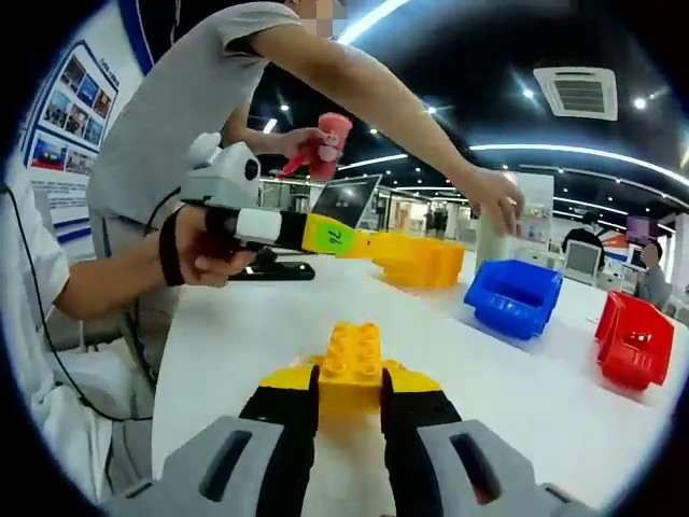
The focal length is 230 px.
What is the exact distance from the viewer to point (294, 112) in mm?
3352

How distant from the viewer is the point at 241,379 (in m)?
0.13

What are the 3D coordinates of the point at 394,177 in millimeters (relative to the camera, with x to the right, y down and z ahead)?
(1082, -1988, 5079)

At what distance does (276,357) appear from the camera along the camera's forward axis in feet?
0.55

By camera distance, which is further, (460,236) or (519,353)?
(460,236)

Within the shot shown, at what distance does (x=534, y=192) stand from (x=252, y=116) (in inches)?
208.70

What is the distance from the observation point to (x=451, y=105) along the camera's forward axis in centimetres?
244.7

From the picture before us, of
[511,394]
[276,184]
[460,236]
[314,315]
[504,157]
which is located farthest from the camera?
[276,184]

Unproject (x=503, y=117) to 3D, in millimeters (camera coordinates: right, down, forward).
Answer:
(2260, -2093, 2252)

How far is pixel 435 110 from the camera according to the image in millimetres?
2720

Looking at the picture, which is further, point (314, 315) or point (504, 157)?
point (504, 157)

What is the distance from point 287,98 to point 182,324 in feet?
12.66

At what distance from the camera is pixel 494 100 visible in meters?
1.96

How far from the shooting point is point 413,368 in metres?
0.17

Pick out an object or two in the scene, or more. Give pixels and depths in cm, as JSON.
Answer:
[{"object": "pale cup", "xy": [493, 239], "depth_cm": 35.5}, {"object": "yellow bin", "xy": [422, 261], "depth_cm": 37.7}, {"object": "laptop", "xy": [342, 203], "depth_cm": 75.6}]

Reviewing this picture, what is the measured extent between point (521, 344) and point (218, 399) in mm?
302

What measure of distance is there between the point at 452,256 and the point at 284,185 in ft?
16.96

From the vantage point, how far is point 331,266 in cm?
48.7
